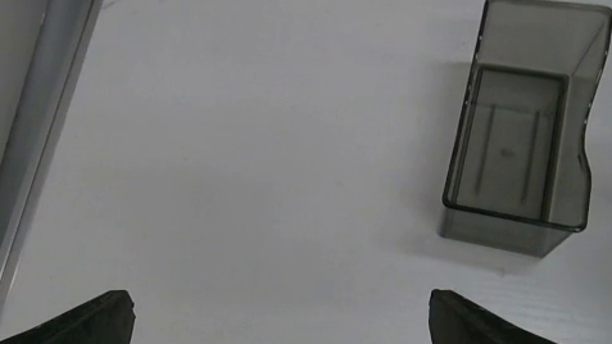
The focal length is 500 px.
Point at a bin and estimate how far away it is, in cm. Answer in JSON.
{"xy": [512, 226], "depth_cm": 29.6}
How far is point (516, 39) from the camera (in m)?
0.358
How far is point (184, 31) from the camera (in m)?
0.451
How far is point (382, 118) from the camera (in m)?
0.391
